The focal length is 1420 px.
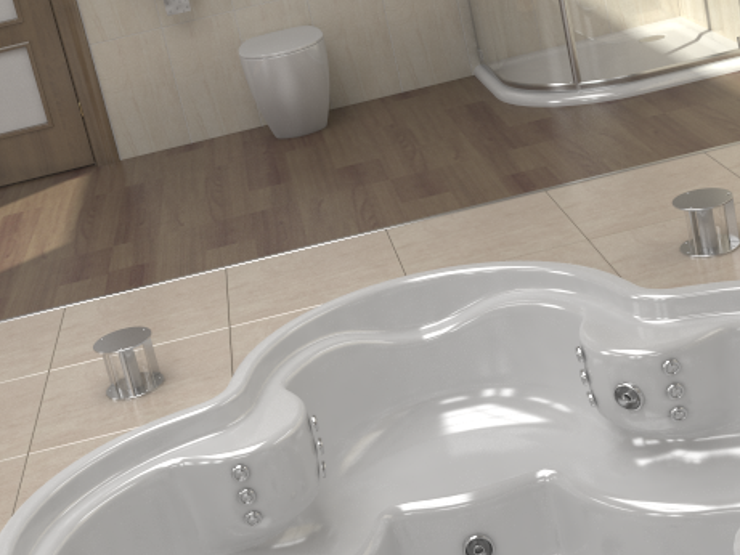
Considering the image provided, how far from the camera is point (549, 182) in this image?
14.5ft

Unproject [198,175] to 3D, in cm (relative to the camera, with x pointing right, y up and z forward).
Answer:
(-66, 39, 540)

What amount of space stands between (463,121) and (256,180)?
31.9 inches

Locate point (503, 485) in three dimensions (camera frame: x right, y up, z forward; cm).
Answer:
(33, -51, 358)

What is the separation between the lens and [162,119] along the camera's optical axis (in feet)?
19.2

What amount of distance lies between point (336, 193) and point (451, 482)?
1439mm

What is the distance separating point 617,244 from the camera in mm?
3812

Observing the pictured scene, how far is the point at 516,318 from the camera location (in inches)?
148

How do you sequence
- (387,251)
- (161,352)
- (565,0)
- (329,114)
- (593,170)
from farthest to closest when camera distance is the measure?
1. (329,114)
2. (565,0)
3. (593,170)
4. (387,251)
5. (161,352)

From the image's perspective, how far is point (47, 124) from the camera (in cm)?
582

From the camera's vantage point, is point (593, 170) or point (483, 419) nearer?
point (483, 419)

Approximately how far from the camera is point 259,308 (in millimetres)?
3932

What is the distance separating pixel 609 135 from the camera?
4.74 metres

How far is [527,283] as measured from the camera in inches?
148

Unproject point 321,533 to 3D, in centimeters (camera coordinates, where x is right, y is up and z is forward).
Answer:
(-12, -62, 350)

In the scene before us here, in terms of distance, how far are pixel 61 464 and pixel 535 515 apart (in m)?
1.17

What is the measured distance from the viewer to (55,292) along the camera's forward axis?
4.44 metres

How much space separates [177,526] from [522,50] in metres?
2.62

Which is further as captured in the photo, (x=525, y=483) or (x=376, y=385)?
(x=376, y=385)

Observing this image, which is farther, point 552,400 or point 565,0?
point 565,0

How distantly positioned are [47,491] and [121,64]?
299 cm

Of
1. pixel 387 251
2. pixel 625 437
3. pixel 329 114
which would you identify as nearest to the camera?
pixel 625 437

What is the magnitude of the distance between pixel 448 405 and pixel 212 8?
2.49 meters
